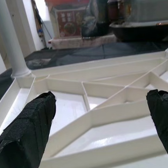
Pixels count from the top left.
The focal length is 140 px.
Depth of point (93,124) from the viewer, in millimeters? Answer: 213 millimeters
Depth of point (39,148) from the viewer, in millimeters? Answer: 77 millimeters
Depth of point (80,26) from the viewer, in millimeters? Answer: 1009 millimeters
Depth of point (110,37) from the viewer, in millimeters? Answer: 979 millimeters
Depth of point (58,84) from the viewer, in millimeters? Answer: 326 millimeters
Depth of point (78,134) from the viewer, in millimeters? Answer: 200 millimeters
